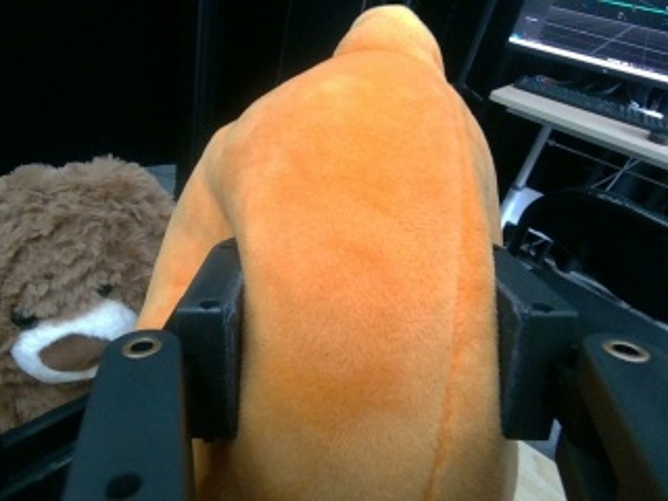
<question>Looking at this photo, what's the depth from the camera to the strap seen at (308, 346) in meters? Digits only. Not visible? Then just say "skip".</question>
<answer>skip</answer>
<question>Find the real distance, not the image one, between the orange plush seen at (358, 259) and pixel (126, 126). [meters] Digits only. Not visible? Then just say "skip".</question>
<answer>1.630</answer>
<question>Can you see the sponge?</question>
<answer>No</answer>
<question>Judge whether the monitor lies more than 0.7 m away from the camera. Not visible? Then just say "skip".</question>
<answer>Yes</answer>
